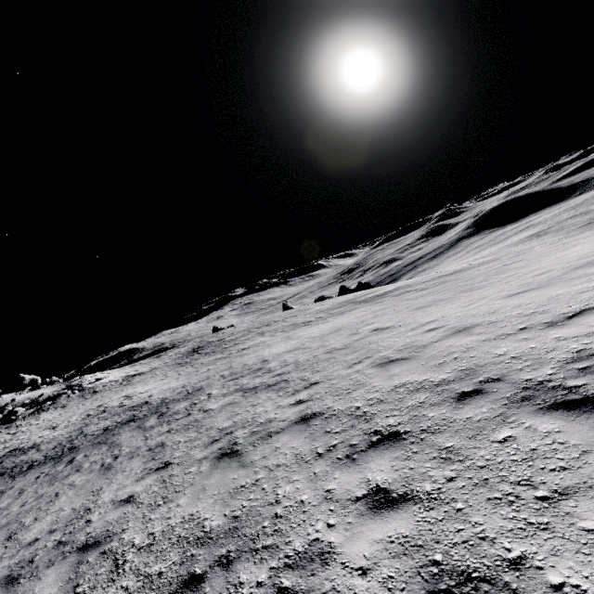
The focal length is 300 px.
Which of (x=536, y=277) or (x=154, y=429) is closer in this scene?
(x=536, y=277)

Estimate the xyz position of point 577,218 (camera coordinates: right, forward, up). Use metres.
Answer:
(65.46, 69.25, 18.29)

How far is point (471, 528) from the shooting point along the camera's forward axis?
237 centimetres

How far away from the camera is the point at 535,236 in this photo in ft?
237

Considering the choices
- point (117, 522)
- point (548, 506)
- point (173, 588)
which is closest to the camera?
point (548, 506)

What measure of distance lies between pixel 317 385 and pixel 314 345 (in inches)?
229

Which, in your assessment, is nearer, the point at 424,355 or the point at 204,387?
the point at 424,355

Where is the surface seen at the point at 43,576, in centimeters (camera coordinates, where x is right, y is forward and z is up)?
(-412, 482, -454)

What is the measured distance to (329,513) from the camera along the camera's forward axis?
3291mm

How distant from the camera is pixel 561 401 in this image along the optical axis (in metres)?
3.24

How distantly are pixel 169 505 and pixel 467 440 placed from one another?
5.00 metres

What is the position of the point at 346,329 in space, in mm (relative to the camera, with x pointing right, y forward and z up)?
(2348, 14047, -1558)

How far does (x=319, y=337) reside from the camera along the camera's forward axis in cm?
1510

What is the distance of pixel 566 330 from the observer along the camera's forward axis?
15.3ft

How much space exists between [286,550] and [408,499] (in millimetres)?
1377

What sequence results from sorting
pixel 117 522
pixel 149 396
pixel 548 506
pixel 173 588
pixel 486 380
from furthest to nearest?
pixel 149 396
pixel 117 522
pixel 486 380
pixel 173 588
pixel 548 506

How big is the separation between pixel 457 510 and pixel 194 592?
2.83 m

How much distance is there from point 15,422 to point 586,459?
48.6 meters

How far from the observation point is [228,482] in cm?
504

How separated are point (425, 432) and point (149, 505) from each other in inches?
205

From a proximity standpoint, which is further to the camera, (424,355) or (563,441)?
(424,355)

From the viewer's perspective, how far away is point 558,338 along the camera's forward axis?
4.54 m

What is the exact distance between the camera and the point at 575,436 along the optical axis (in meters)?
2.72
